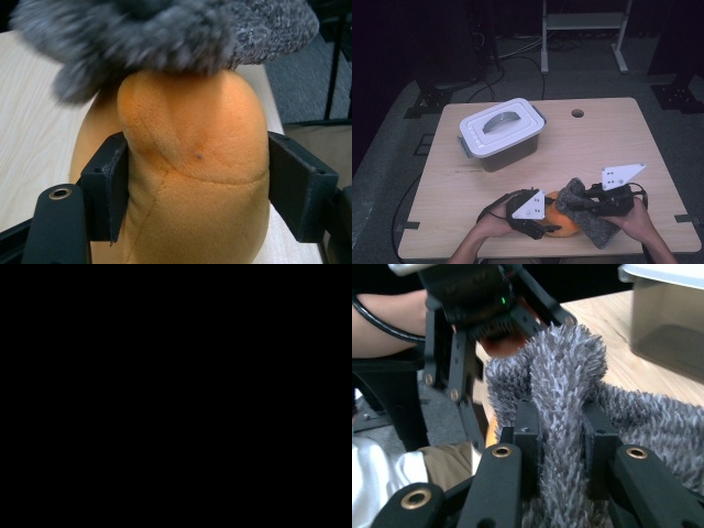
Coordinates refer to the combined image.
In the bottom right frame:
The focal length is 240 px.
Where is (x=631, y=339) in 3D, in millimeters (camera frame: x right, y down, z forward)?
(160, -87, 364)

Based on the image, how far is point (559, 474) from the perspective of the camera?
71mm

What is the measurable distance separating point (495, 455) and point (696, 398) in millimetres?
314

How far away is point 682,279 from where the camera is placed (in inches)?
9.66

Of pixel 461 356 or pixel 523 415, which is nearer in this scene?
pixel 523 415

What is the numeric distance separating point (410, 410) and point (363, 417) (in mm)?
1135

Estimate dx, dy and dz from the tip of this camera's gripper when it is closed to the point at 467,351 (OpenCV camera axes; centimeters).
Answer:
(-5.2, -3.8, 5.5)

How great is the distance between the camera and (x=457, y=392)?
0.526 ft

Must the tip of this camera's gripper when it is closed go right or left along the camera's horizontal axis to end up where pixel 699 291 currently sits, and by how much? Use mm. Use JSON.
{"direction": "right", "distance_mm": 169}

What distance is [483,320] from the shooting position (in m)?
0.168

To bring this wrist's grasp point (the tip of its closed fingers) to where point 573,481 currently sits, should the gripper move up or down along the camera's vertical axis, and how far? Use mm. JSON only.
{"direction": "down", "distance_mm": 19}

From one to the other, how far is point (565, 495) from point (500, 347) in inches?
6.67

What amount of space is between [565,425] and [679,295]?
276mm

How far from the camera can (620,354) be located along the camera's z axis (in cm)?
37.8

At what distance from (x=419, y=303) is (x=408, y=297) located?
18 millimetres

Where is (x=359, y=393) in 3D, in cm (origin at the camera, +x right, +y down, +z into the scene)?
(-104.5, -1.7, 148.4)

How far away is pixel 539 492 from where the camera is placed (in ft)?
0.239

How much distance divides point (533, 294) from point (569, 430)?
12.0cm

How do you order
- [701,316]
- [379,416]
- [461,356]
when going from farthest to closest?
[379,416]
[701,316]
[461,356]

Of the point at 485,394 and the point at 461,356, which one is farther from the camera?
the point at 485,394

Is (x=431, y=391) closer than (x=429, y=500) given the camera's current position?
No

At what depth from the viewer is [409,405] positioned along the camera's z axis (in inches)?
18.58

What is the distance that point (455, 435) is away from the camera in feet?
3.993

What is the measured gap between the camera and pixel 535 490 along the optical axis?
74mm

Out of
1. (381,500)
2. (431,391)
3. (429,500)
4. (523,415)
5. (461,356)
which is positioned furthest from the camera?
(431,391)

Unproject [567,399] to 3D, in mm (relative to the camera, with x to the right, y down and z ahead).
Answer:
(13, 1, 79)

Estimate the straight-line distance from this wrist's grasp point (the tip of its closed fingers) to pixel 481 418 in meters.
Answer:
0.065
